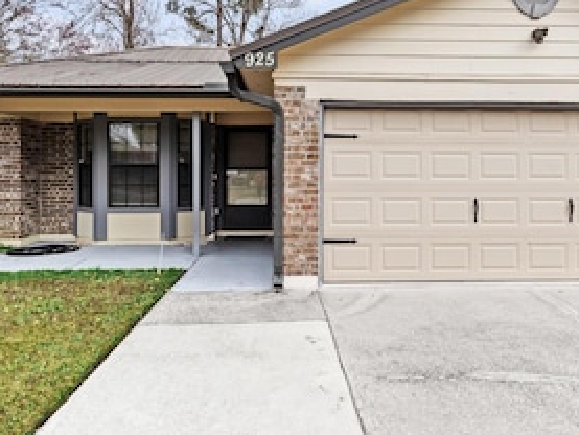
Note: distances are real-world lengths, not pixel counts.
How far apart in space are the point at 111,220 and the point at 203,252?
1.91 metres

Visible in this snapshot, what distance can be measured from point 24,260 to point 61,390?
5.64m

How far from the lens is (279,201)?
275 inches

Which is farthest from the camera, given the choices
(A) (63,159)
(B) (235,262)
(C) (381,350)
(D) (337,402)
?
(A) (63,159)

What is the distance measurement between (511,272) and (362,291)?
5.94 ft

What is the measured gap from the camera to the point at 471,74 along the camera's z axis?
6.88 metres

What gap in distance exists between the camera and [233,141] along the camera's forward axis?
1118cm

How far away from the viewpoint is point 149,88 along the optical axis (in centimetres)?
903

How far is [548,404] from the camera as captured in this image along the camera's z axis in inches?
145

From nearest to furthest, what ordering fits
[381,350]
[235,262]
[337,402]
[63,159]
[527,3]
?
1. [337,402]
2. [381,350]
3. [527,3]
4. [235,262]
5. [63,159]

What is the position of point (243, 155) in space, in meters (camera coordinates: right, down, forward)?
(-0.83, -1.15, 11.24)

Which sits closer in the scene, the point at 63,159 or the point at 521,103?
the point at 521,103

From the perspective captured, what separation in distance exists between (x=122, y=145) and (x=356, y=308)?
5951 mm

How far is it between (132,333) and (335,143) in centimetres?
310

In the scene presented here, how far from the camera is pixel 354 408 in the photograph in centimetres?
366

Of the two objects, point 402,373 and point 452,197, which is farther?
point 452,197

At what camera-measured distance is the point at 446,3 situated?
680 cm

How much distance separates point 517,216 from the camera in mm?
7108

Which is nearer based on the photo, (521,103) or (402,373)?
(402,373)

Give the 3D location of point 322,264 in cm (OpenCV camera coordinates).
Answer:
(39, 52, 712)

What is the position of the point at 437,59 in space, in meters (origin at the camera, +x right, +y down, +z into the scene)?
(1.70, -1.81, 6.86)

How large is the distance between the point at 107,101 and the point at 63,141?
1.92 m

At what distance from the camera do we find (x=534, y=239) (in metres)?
7.12
